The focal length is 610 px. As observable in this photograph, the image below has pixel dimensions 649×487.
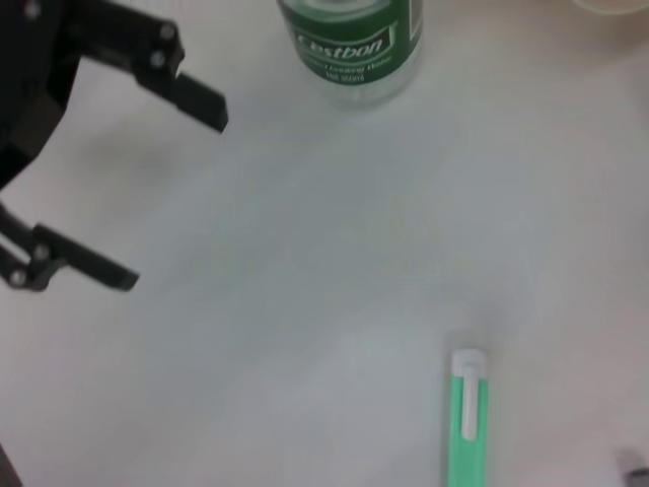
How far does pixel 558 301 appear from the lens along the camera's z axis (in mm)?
267

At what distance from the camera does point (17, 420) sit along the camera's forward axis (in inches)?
11.67

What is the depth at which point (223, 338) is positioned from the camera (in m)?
0.29

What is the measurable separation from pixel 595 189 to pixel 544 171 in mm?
23

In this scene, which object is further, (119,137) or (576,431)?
(119,137)

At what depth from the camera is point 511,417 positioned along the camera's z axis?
26.1cm

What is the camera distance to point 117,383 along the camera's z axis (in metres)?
0.29

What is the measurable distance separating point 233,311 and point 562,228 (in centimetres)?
15.3

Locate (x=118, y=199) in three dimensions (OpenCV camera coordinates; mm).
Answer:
(-107, -23, 308)

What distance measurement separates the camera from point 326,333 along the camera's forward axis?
0.28 metres

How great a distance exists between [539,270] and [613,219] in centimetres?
3.8

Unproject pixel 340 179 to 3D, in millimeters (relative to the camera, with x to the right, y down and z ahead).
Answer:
(4, -31, 291)

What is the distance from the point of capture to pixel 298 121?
29.9cm

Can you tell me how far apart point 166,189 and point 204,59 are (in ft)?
0.23

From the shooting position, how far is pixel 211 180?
30.2cm

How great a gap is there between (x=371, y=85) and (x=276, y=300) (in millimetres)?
107

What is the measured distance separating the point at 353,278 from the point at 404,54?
3.95 inches

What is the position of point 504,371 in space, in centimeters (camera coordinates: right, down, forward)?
(7.4, 5.5, 26.5)

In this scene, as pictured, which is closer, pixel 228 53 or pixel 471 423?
pixel 471 423

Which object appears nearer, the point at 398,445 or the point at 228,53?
the point at 398,445

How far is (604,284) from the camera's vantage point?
0.27 m
